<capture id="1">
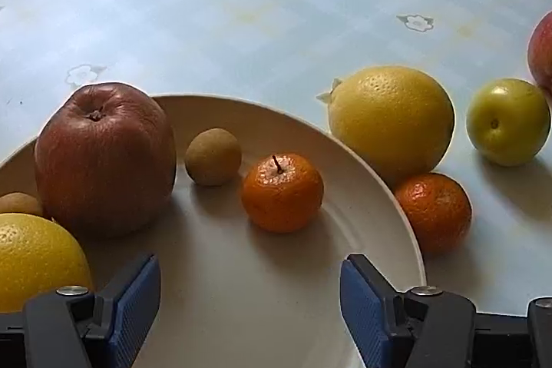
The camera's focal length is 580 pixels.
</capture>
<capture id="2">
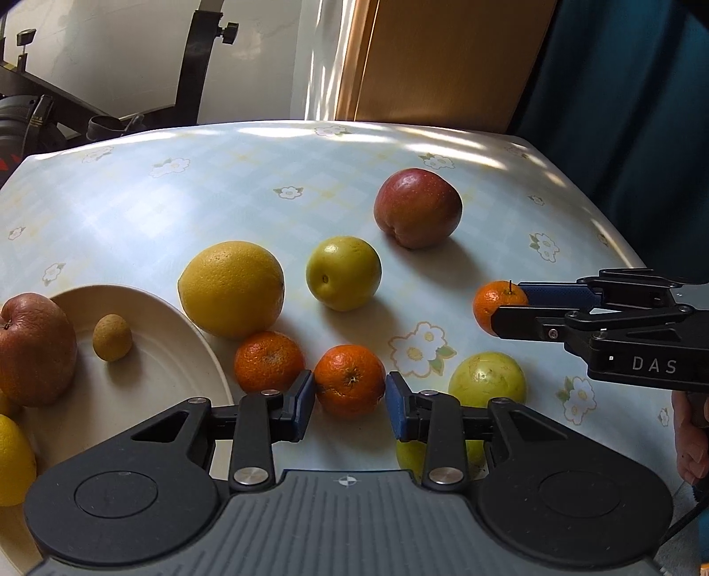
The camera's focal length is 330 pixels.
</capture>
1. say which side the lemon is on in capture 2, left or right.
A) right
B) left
B) left
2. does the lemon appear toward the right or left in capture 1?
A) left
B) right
B) right
